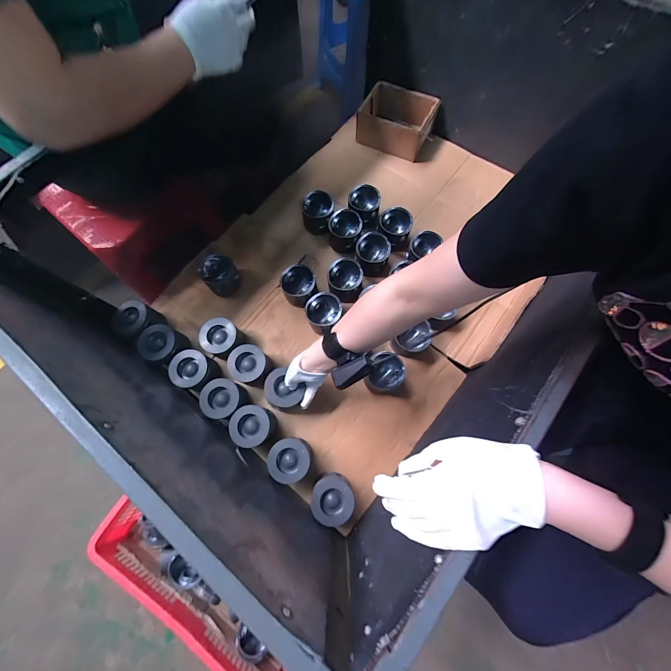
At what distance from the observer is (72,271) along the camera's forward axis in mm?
1000

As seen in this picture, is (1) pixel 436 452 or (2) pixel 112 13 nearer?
(1) pixel 436 452

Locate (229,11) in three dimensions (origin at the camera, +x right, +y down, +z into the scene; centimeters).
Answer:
(-16.3, -49.9, 47.4)

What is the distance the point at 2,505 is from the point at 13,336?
3.311 ft

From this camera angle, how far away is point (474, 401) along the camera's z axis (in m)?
0.499

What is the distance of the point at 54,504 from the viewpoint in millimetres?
1015

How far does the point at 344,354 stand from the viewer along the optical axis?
498mm

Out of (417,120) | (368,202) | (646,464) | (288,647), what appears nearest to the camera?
(288,647)

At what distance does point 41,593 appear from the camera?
2.866 ft

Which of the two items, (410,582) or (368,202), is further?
(368,202)

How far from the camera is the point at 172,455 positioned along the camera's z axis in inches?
15.92

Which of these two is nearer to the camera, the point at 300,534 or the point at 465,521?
the point at 465,521

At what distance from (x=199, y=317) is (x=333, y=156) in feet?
2.094

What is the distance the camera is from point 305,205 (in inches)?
31.31

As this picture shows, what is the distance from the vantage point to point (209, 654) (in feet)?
2.275

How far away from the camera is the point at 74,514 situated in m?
1.027

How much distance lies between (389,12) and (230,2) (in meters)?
0.513

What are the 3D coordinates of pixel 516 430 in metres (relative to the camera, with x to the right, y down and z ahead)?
(0.200, 0.105, 0.339)

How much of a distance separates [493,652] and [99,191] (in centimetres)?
150.7

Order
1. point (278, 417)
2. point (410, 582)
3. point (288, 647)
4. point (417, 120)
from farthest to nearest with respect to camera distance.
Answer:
point (417, 120)
point (278, 417)
point (410, 582)
point (288, 647)

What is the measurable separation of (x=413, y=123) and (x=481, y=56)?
225 mm

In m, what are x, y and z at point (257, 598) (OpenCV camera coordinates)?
(-0.074, 0.249, 0.291)

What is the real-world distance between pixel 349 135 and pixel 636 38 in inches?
24.85
